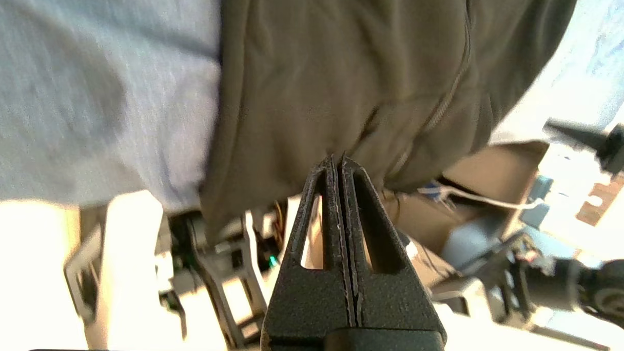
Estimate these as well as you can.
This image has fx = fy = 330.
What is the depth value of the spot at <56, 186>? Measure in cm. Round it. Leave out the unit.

19

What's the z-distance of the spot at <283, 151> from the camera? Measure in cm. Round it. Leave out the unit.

25

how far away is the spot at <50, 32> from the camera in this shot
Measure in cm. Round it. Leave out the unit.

13

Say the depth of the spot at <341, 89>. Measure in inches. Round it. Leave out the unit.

10

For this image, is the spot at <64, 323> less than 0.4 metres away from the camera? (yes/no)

no

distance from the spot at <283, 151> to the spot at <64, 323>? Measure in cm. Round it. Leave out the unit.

62

